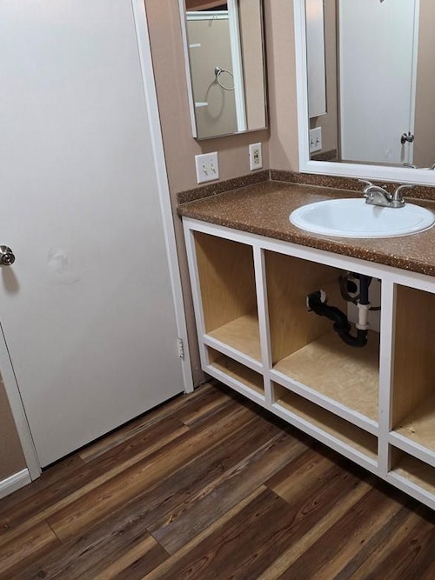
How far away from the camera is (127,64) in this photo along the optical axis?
180cm

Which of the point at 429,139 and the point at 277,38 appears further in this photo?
the point at 277,38

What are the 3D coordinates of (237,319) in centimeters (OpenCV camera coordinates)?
(10, 14, 238)

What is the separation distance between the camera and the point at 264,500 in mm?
1763

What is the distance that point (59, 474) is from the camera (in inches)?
78.6

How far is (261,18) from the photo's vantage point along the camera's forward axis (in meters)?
2.08

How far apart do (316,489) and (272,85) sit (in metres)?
1.68

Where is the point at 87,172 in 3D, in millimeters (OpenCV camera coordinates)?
(-471, -426, 1806)

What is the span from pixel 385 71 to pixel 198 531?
1768mm

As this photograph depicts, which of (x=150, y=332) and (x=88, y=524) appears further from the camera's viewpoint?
(x=150, y=332)

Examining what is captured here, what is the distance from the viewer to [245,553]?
1.58 metres

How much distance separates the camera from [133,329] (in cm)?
210

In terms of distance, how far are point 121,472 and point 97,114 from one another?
1.35 m

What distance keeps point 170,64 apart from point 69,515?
5.63 feet

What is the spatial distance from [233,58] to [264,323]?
3.70 ft

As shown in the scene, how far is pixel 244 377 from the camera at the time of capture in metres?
2.23

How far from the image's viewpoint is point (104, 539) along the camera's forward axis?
5.58 feet

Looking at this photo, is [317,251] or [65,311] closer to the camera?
[317,251]

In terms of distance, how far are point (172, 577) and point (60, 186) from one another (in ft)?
4.33

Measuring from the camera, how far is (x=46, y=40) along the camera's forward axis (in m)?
1.61

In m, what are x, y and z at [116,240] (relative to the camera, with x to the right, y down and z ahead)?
(-0.39, -0.19, 1.95)
